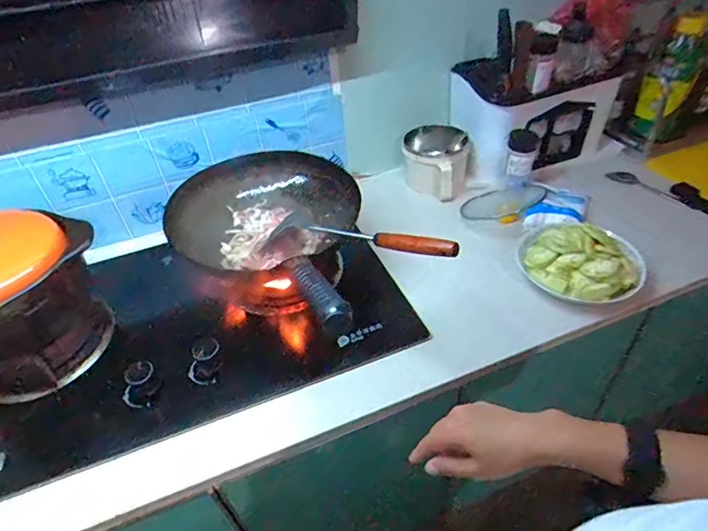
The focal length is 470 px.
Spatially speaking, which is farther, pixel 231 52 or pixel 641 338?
pixel 231 52

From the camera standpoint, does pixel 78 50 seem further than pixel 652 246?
No

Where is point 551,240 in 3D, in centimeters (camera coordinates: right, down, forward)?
(32.7, -4.1, 77.5)

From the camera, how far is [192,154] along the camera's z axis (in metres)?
0.872

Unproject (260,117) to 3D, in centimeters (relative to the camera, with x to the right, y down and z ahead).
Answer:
(-17.7, -28.2, 88.5)

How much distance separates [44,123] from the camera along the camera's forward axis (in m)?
0.779

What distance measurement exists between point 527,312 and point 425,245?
24.2cm

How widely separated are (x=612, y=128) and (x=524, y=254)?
47.9cm

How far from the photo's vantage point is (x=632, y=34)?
2.699 ft

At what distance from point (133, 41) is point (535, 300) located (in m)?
0.762

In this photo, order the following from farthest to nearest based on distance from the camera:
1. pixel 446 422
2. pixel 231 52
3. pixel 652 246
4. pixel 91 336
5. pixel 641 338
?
pixel 652 246 → pixel 231 52 → pixel 91 336 → pixel 641 338 → pixel 446 422

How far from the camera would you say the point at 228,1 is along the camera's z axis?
0.743m

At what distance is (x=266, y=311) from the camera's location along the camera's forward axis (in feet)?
2.538

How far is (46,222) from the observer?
68.3cm

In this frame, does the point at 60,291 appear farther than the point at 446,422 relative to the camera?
Yes

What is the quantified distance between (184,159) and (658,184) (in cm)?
92.2

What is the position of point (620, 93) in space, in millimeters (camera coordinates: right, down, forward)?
(579, -372, 1012)

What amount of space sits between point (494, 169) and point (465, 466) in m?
0.667

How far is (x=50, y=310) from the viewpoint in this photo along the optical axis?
2.265 feet

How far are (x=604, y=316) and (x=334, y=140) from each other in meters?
0.599

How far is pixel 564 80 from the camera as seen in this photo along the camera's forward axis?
1.041 metres

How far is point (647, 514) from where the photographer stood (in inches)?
10.38

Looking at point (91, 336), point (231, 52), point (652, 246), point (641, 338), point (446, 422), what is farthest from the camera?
point (652, 246)
